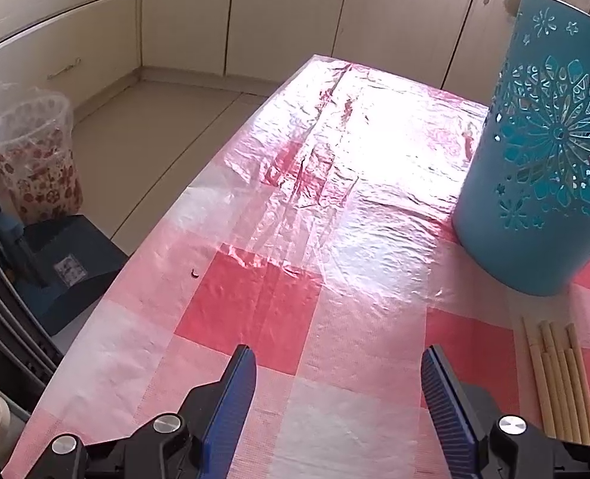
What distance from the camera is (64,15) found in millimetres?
765

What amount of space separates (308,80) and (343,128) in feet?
0.29

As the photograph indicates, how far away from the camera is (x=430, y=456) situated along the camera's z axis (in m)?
0.12

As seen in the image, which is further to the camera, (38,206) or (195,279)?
(38,206)

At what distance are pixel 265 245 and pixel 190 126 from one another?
3.359 ft

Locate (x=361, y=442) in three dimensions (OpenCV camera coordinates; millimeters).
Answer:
(24, 78, 124)

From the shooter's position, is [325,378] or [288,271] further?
[288,271]

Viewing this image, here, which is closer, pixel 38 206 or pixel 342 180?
pixel 342 180

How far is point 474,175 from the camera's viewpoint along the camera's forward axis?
200mm

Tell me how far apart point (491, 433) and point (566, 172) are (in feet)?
0.44

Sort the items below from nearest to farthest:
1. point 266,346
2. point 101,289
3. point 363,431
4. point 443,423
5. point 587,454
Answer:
point 587,454 → point 443,423 → point 363,431 → point 266,346 → point 101,289

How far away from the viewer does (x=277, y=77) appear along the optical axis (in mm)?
1188

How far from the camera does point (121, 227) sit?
0.78 meters

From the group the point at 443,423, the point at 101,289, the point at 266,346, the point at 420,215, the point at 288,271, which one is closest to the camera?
the point at 443,423

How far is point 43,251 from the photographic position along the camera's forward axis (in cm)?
67.7

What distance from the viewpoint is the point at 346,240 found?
203 mm

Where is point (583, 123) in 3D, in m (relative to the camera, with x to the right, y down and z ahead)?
(0.124, -0.054, 0.119)

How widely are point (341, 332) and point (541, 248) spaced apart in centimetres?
11.9

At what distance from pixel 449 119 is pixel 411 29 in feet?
2.67

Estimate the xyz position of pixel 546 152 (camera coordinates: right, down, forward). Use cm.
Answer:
(11.8, -4.4, 14.2)

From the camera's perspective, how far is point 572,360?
0.16 meters

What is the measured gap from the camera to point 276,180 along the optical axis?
0.23 m

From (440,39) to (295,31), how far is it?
0.46m
